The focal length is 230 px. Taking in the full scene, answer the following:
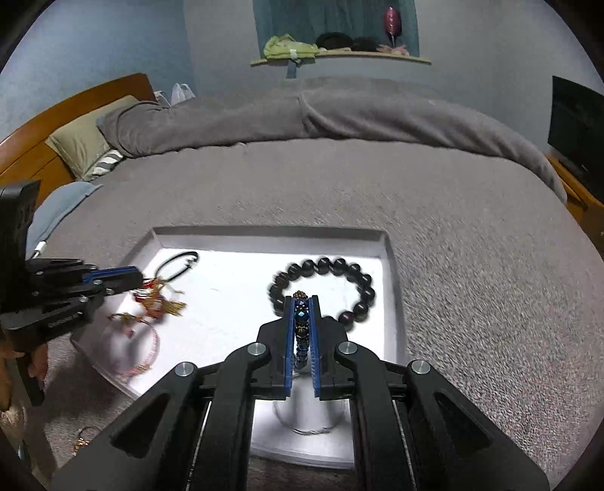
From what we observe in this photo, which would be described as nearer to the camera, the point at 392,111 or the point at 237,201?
the point at 237,201

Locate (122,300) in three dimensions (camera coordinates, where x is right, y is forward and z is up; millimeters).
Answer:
(-215, 218, -65)

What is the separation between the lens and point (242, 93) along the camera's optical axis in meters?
0.927

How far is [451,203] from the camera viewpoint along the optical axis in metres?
0.282

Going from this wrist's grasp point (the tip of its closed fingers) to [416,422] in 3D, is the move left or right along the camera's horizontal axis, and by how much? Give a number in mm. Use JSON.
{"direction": "right", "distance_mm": 32}

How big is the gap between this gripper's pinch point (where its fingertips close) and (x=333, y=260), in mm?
93

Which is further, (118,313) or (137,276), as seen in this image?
(118,313)

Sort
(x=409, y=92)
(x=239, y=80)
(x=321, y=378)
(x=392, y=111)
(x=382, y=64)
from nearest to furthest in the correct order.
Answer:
(x=321, y=378) → (x=392, y=111) → (x=409, y=92) → (x=382, y=64) → (x=239, y=80)

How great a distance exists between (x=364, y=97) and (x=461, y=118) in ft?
0.873

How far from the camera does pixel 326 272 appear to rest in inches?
8.60

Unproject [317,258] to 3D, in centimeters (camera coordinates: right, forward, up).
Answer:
(1.8, 21.9, -1.0)

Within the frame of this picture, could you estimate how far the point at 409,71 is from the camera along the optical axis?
55.56 inches

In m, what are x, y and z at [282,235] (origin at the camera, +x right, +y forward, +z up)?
(-0.016, 0.234, 0.013)

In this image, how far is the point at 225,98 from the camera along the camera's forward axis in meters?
0.922

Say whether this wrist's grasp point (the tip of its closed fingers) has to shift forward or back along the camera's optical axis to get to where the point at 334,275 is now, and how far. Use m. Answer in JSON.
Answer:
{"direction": "forward", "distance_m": 0.086}

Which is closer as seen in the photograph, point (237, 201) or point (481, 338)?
point (481, 338)

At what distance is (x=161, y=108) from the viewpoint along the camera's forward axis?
1.026 metres

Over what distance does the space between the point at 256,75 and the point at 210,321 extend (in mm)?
2285

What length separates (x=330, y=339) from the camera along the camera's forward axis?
0.082 metres

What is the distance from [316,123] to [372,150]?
17.2 cm

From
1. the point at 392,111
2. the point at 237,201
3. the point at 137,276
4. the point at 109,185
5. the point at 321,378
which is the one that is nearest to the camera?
the point at 321,378

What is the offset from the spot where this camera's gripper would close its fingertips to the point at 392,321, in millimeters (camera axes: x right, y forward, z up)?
(68, 28, -19)

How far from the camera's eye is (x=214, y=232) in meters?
0.252

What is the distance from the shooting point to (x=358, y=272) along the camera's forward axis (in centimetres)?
20.1

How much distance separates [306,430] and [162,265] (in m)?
0.249

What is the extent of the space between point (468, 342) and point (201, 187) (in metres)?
0.483

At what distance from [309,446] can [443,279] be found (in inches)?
7.21
